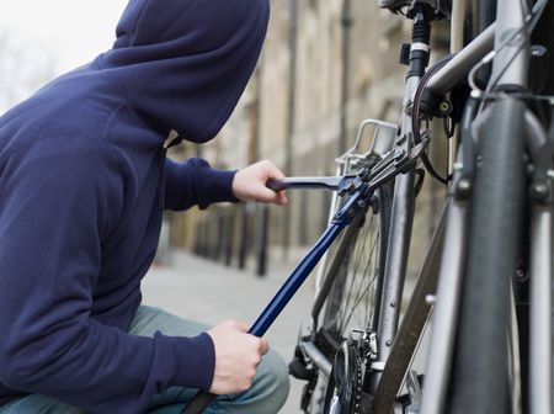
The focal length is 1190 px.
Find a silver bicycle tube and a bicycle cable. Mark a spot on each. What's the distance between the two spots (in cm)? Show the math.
Silver bicycle tube: pixel (397, 249), depth ≈ 179.5 cm
Bicycle cable: pixel (417, 115), depth ≈ 166.6 cm
Offset across the image ≈ 19.4 cm
Depth offset = 179.5 − 166.6 = 12.9 cm
Total distance = √(offset across the image² + depth offset²) = √(19.4² + 12.9²) = 23.3 cm
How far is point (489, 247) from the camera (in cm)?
130.6
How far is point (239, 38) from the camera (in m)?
1.62
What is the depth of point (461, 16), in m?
1.75
